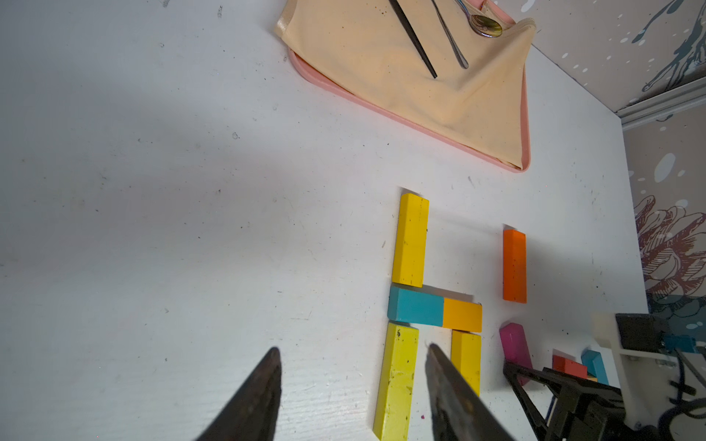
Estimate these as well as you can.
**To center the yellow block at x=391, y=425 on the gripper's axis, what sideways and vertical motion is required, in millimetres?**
35 to the right and 163 down

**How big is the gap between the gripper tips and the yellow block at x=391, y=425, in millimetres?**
175

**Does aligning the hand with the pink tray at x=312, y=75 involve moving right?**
No

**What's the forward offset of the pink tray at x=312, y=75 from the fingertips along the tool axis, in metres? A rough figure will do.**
0.21

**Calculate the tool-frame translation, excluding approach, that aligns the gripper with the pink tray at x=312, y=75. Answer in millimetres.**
37 to the left and 93 up

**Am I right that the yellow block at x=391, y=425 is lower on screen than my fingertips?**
Yes

